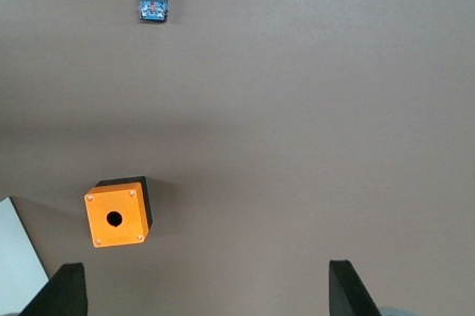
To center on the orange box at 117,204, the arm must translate left.
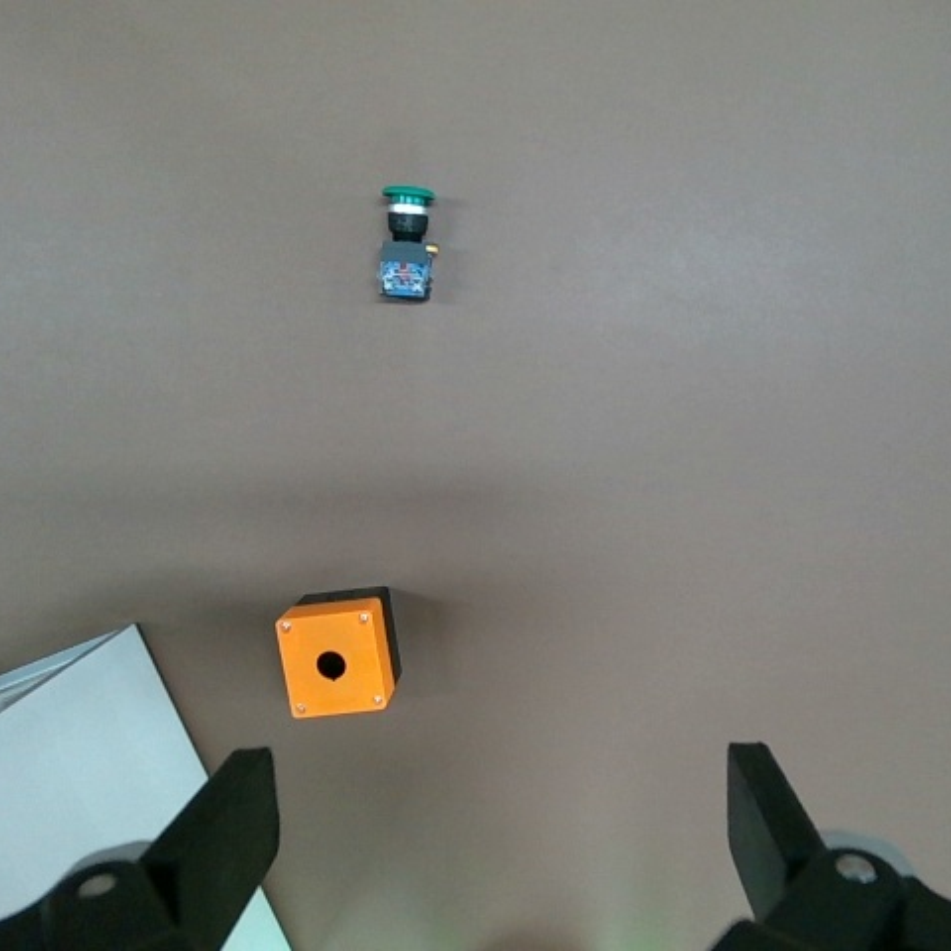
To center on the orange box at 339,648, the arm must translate left.
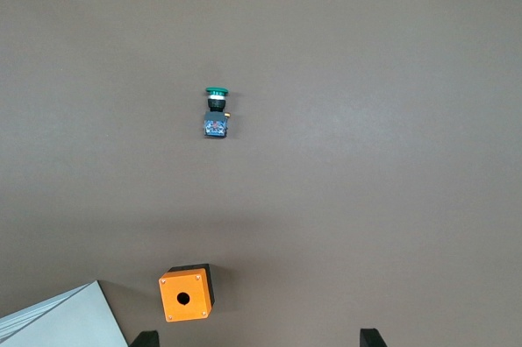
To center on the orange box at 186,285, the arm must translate left.
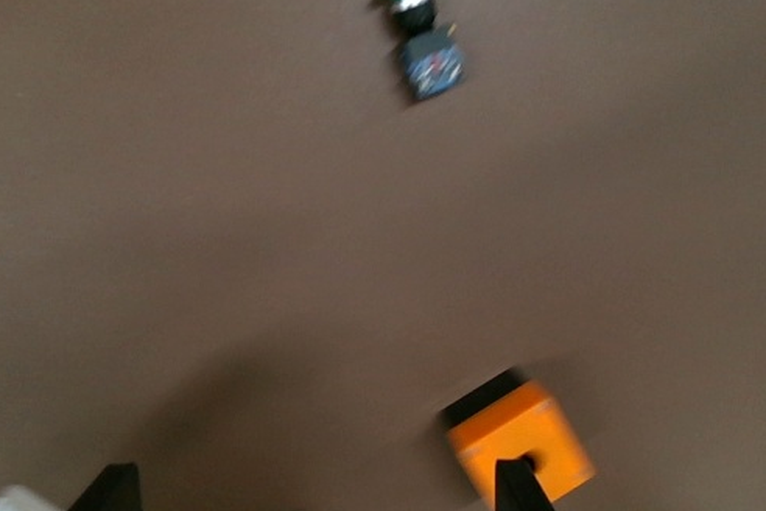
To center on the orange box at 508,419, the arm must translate right.
